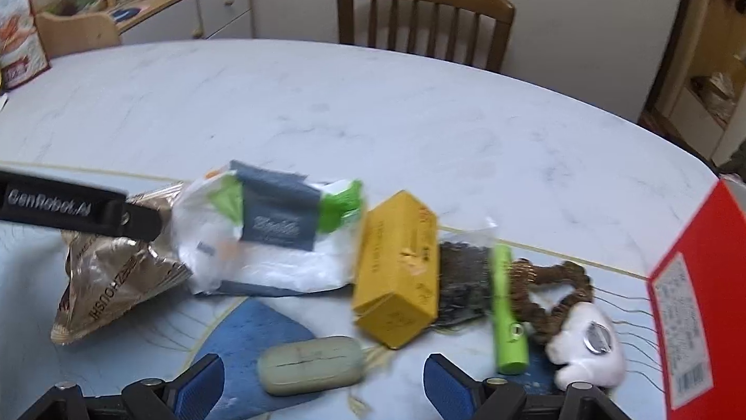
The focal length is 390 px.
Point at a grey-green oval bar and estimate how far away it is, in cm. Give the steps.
Position in the image: (310, 372)
Endpoints: (310, 339), (320, 391)
Apparent size = √((320 - 310)² + (391 - 339)²) = 53 px
Physical size ≈ 2.6 cm
Depth = focal length · physical size / apparent size = 390 · 2.6 / 53 = 19.1 cm
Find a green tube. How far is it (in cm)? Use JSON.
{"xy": [508, 315], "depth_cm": 19.5}
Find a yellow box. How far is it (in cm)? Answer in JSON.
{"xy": [399, 263], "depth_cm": 18.6}
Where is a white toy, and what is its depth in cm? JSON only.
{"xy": [587, 347], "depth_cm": 17.2}
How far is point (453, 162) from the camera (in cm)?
30.1
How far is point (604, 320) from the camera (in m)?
0.178
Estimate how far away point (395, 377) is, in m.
0.193
